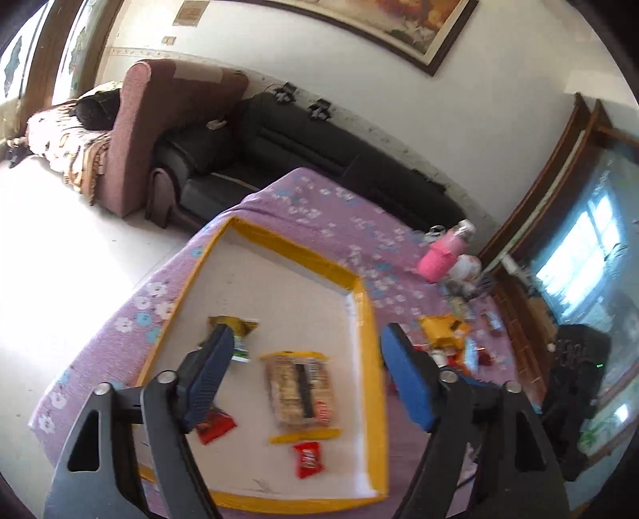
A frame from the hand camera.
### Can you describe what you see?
A yellow-rimmed white tray holding a few snack packets sits on a purple floral cloth between your gripper's fingers, with a dark sofa against the wall behind.

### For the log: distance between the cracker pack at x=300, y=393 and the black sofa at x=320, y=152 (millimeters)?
1500

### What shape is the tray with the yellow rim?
Roughly rectangular

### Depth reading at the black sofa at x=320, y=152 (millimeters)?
1465

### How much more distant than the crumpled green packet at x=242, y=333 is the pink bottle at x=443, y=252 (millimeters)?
328

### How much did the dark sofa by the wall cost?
I can't tell what the sofa cost from a photo.

